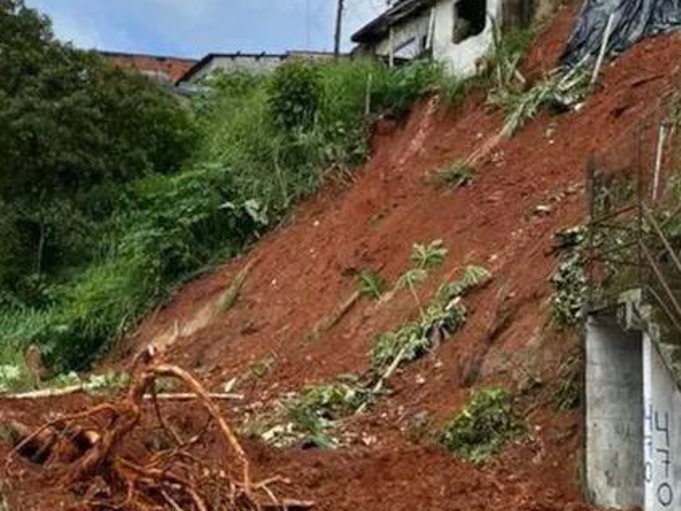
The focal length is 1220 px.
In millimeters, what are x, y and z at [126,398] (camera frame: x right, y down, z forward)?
(-1867, 1250, 10532)

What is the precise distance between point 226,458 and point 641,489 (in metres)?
3.71

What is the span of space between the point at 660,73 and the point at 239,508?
13.2m

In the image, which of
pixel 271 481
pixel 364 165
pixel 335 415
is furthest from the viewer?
pixel 364 165

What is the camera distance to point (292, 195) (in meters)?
25.0

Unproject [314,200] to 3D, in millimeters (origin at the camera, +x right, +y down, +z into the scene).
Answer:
(-528, -1104, 24581)

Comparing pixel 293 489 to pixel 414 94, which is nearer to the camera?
pixel 293 489

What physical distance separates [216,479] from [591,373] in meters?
3.73

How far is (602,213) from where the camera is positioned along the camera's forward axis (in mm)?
12500

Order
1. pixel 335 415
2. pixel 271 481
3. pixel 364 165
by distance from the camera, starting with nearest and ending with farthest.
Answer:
1. pixel 271 481
2. pixel 335 415
3. pixel 364 165

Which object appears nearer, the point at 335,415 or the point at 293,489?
the point at 293,489

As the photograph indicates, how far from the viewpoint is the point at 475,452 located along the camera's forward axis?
41.0 ft

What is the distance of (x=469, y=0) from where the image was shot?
2914 cm

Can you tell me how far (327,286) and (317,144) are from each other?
5.62 m

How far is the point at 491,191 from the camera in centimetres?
1979

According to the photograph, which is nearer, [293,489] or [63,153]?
[293,489]

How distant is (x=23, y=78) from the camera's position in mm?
27893

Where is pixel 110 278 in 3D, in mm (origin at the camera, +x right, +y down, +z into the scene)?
(-4905, 482, 25680)

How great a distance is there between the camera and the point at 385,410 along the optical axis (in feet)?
47.8

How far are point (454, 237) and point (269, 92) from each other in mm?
8347

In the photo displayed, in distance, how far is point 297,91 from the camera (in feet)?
83.6

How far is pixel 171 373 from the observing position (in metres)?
10.5

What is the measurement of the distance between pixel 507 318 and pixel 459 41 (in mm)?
15568
